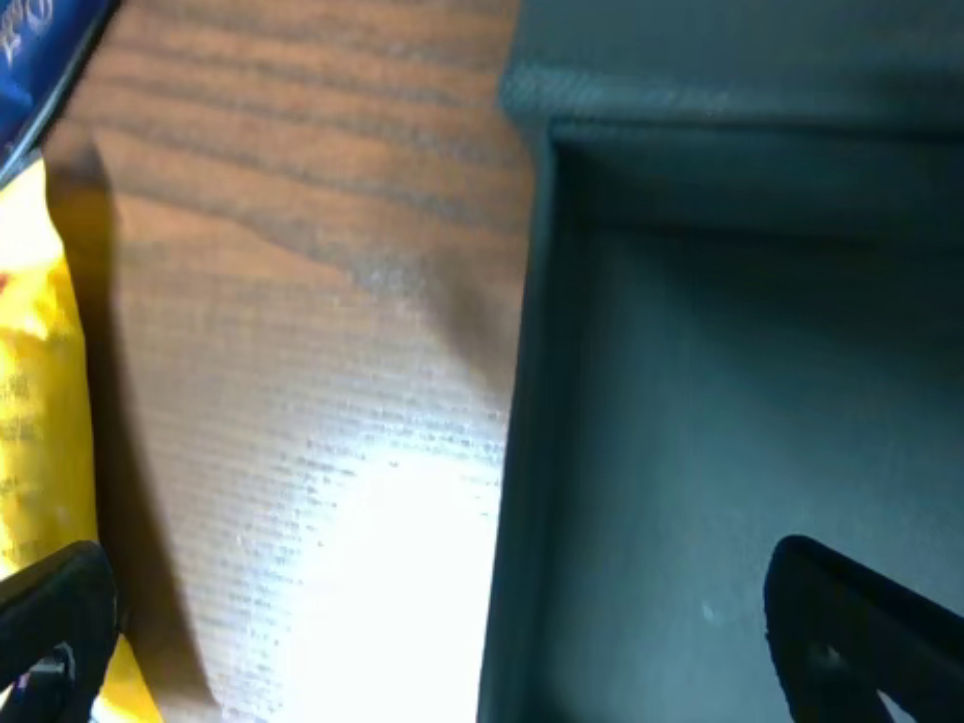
If the Cadbury Dairy Milk bar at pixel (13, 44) slid sideways at a constant speed, which way, left or right, would get it out of the photo later?
Answer:
right
If a hand at the photo's centre retreats from the Cadbury Dairy Milk bar, does it go right or left?
Answer:
right
